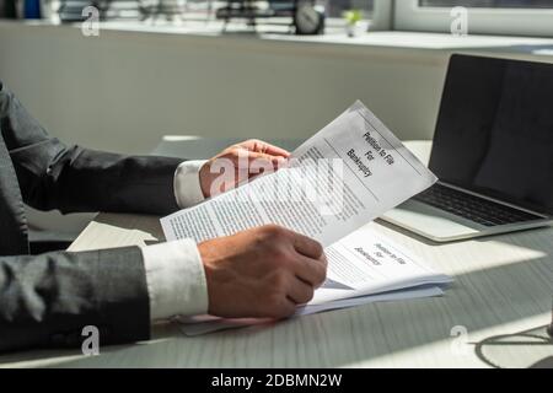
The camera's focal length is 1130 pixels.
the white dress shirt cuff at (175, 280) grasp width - 64 millimetres
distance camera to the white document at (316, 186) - 1124 millimetres
